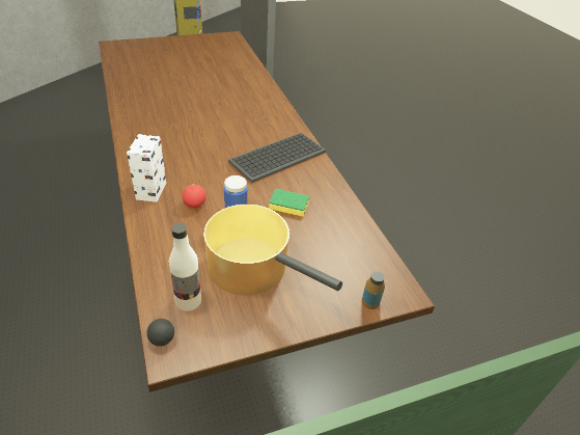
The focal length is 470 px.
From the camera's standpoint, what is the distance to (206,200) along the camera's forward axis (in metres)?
1.358

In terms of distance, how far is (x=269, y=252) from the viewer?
1.214m

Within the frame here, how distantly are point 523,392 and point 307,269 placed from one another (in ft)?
1.485

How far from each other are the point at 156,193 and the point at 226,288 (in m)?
0.390

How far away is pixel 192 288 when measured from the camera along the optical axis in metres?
1.024

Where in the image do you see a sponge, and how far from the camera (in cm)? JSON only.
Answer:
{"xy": [288, 202], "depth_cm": 133.4}

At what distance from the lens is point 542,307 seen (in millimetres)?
2237

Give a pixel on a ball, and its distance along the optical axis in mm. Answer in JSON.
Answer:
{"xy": [160, 332], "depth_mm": 963}

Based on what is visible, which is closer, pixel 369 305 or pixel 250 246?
pixel 369 305

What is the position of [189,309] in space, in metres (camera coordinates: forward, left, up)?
(1.067, 0.229, -0.209)

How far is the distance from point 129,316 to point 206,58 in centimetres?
118.2

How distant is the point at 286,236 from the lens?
1.135m

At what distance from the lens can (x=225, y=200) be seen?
1241 mm

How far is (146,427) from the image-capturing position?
5.592 ft

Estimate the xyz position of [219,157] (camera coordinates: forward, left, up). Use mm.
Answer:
(1522, 229, 195)

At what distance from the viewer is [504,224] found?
8.752 ft

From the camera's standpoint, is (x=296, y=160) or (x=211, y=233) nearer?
(x=211, y=233)

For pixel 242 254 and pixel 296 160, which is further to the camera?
pixel 296 160

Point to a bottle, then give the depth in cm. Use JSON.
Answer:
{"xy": [184, 270], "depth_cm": 97.8}

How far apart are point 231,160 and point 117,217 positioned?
1.272 m
